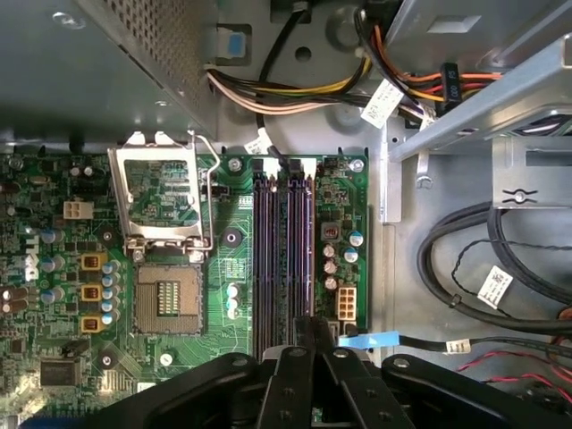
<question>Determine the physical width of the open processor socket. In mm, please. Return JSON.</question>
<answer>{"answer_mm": 40}</answer>
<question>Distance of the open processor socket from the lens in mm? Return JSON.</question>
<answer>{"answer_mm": 211}</answer>
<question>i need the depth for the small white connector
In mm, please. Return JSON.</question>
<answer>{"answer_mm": 200}</answer>
